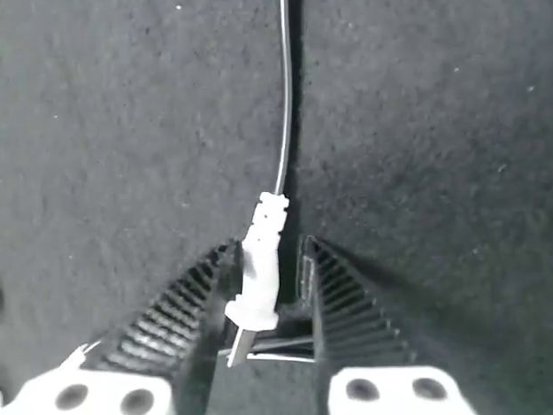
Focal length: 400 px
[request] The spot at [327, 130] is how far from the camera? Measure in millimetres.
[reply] 114 mm.
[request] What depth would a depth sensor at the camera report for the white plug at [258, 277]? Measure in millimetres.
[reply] 123 mm.
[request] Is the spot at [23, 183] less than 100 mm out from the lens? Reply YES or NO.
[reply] NO.
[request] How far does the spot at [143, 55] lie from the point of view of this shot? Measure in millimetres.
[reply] 132 mm.
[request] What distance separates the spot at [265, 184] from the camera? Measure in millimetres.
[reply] 124 mm.
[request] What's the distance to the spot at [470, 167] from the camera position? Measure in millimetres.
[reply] 102 mm.
